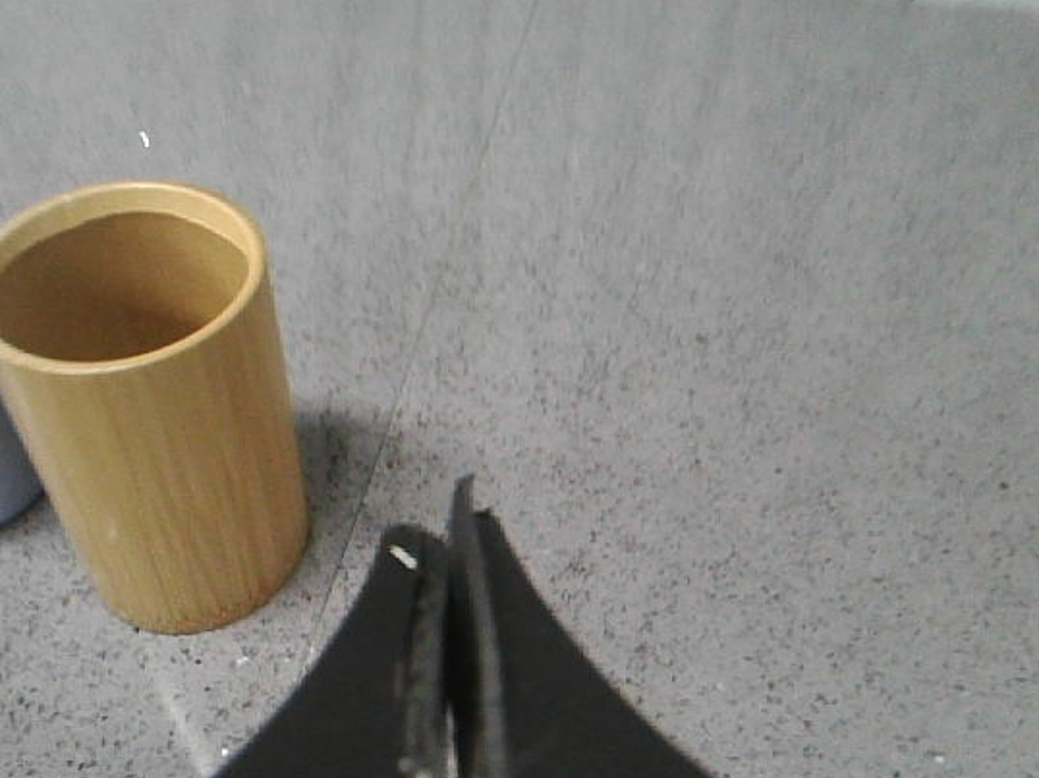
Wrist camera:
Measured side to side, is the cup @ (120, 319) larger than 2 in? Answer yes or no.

Yes

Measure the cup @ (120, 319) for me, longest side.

5.9 in

